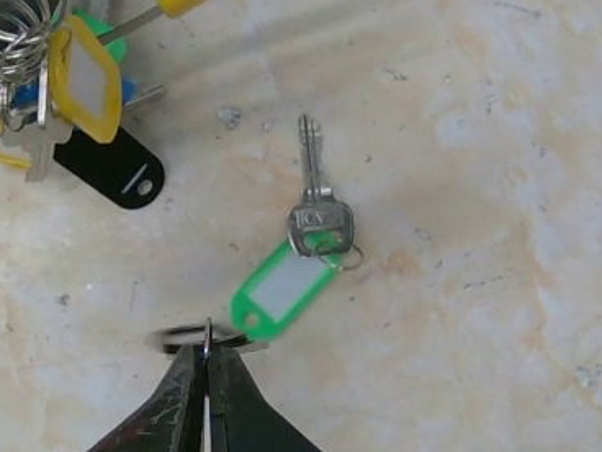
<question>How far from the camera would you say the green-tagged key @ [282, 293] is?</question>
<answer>Roughly 23.6 cm</answer>
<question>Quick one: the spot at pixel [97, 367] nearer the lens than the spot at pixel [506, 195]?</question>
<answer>Yep</answer>
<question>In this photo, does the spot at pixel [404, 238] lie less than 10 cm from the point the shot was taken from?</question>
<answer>Nope</answer>
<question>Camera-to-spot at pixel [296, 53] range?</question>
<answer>Roughly 24.5 cm</answer>
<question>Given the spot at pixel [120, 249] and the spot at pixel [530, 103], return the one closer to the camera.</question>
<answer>The spot at pixel [120, 249]</answer>
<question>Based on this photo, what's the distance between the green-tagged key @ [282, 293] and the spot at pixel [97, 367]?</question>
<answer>Roughly 7.2 cm</answer>
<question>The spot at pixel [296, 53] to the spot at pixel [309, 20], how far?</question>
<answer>Roughly 1.3 cm</answer>
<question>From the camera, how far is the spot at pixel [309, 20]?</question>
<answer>Roughly 24.7 cm</answer>
